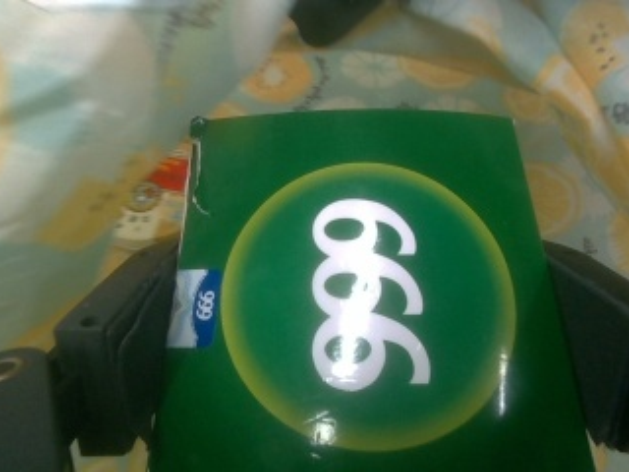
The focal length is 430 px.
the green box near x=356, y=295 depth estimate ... 6.9 centimeters
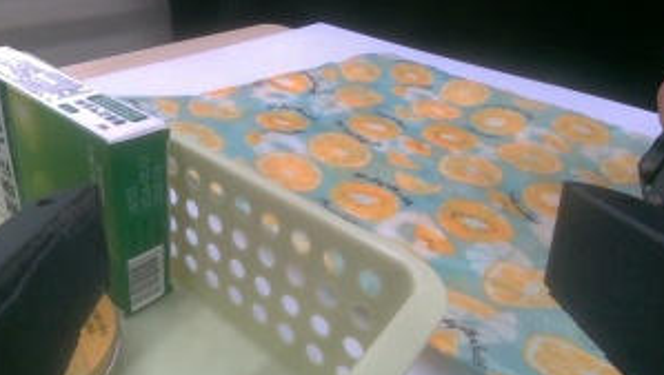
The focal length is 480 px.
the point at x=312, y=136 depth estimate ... 39.4 centimeters
